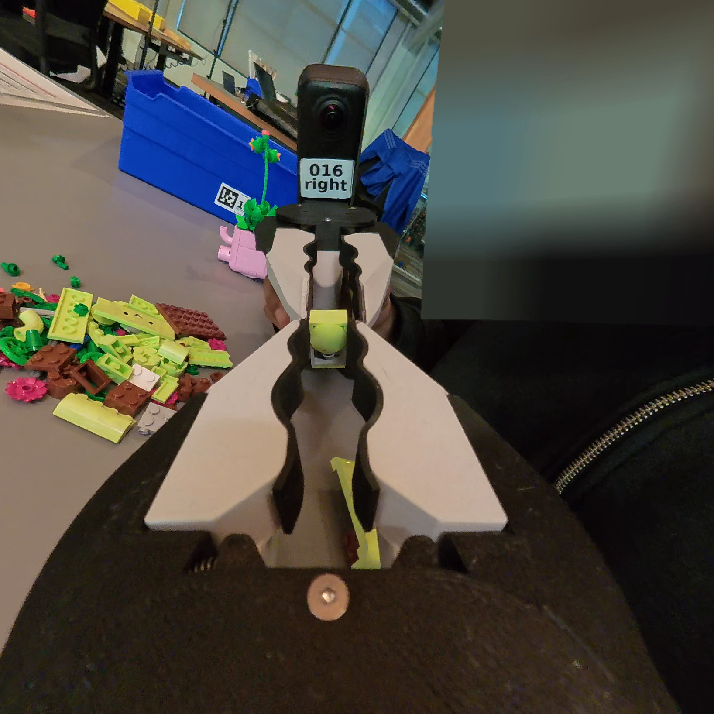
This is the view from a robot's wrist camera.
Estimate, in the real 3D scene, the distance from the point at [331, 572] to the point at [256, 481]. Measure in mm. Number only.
25
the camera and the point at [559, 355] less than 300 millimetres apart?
Yes.
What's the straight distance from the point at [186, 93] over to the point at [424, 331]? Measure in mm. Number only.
530
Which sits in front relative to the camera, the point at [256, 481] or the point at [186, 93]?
point at [256, 481]
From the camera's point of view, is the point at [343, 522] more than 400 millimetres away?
No.
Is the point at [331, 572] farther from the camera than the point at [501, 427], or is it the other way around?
point at [501, 427]
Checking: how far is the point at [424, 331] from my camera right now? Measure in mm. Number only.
359
